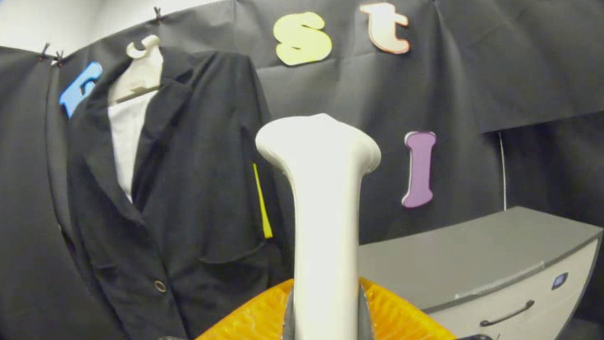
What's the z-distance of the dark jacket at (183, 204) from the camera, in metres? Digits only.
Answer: 0.36
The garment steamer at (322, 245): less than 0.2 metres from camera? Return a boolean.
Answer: True
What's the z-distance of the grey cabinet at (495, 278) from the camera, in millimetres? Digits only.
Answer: 284
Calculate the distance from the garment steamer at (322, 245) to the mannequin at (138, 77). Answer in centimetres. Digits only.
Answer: 48
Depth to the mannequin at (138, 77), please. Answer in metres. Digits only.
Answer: 0.39
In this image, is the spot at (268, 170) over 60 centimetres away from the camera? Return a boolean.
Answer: False
